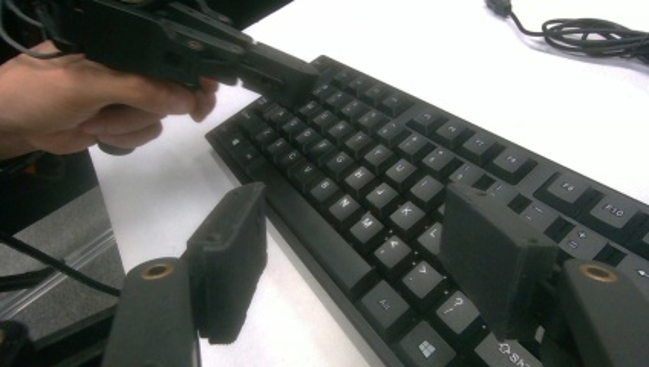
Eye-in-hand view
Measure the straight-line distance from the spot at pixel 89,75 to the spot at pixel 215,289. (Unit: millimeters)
Roughly 160 mm
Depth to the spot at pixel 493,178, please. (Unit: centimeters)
Roughly 17.0 cm
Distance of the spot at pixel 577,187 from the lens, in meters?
Roughly 0.151 m
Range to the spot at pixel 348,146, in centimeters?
Roughly 21.1 cm
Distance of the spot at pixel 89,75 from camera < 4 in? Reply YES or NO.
NO
